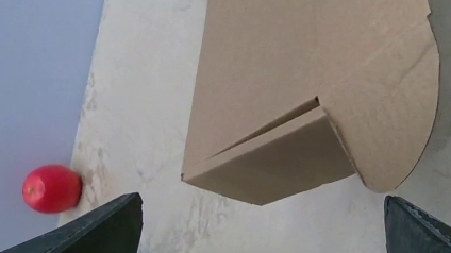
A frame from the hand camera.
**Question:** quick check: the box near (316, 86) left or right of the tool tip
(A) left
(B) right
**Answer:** (B)

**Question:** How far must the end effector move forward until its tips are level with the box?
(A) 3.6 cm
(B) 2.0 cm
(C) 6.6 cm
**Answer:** (A)

